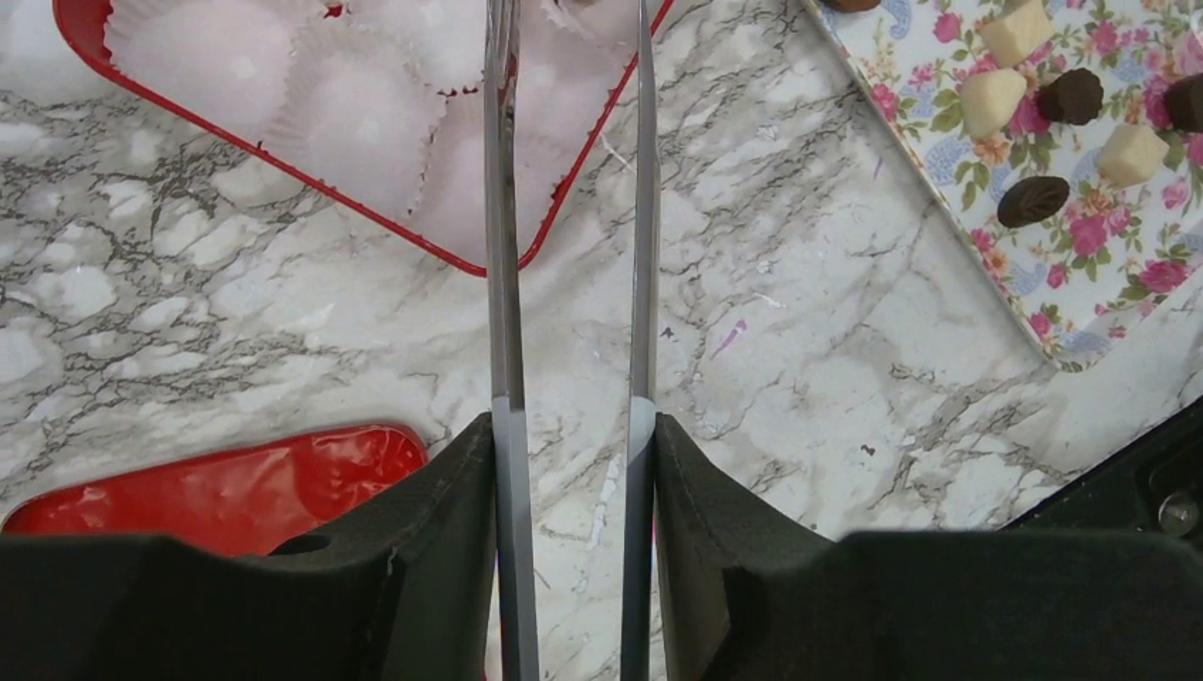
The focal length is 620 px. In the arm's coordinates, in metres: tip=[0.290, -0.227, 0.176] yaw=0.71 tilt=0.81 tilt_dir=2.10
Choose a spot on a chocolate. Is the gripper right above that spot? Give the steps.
Chocolate: pixel (1033, 199)
Spot straight below the gripper: (529, 361)
Error right in the picture: about 0.268 m
Error up in the picture: about 0.083 m
Picture right, in the arm's axes = (cos(yaw), sin(yaw)) = (cos(0.71), sin(0.71)) = (0.758, 0.652)
Picture up, in the arm's axes = (-sin(yaw), cos(yaw)) = (-0.652, 0.758)
Move = error right * picture right + error up * picture up = 0.268 * (0.758, 0.652) + 0.083 * (-0.652, 0.758) = (0.149, 0.238) m
New position = tip + move = (0.290, -0.227) + (0.149, 0.238) = (0.439, 0.011) m
Length of the move = sqrt(0.149^2 + 0.238^2) = 0.281 m
Lined up (within 0.02 m)? 0.281 >= 0.02, so no
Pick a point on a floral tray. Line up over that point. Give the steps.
Floral tray: pixel (1084, 270)
Spot straight below the gripper: (529, 361)
Error right in the picture: about 0.322 m
Error up in the picture: about 0.046 m
Picture right, in the arm's axes = (cos(yaw), sin(yaw)) = (cos(0.71), sin(0.71)) = (0.758, 0.652)
Picture up, in the arm's axes = (-sin(yaw), cos(yaw)) = (-0.652, 0.758)
Move = error right * picture right + error up * picture up = 0.322 * (0.758, 0.652) + 0.046 * (-0.652, 0.758) = (0.214, 0.245) m
New position = tip + move = (0.290, -0.227) + (0.214, 0.245) = (0.504, 0.018) m
Length of the move = sqrt(0.214^2 + 0.245^2) = 0.325 m
Lined up before moving (within 0.02 m)? 0.325 >= 0.02, so no
